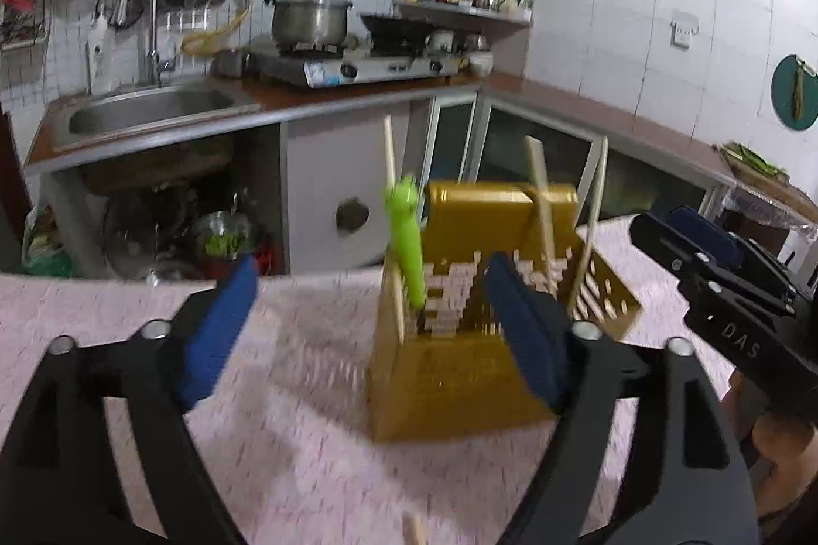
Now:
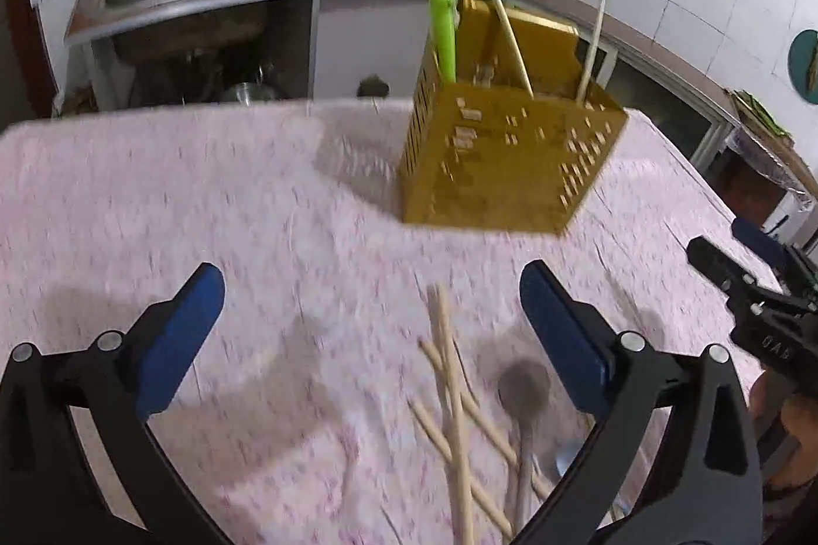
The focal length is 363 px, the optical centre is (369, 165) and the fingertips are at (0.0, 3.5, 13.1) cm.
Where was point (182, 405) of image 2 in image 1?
out of view
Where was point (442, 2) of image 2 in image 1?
[403, 207]
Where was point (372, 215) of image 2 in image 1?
[337, 437]
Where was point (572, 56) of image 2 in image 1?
[572, 228]
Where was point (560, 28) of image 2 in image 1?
[556, 198]
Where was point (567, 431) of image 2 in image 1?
out of view
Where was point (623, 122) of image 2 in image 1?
[638, 307]
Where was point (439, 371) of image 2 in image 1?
out of view
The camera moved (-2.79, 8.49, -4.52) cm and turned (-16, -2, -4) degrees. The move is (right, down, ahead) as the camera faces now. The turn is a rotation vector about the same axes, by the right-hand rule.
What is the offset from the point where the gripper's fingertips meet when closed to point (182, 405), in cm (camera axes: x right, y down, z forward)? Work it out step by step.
In image 1: out of view, so can't triangulate
Depth by eye ≈ 15.3 cm
Right of the camera ≈ -10.7 cm
Down from the camera ≈ 13.8 cm
Offset = (right, down, depth) − fingertips = (-10.7, 13.8, 15.3) − (0.0, 3.5, 13.1) = (-10.7, 10.3, 2.2) cm
Between the fingers? no
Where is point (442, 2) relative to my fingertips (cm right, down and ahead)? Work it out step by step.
In image 1: (403, 207)
Lens distortion: too large to triangulate
Depth by eye ≈ 23.5 cm
Right of the camera ≈ 5.2 cm
Down from the camera ≈ -11.6 cm
Offset = (right, down, depth) − fingertips = (5.2, -11.6, 23.5) − (0.0, 3.5, 13.1) = (5.2, -15.1, 10.4) cm
Between the fingers? no
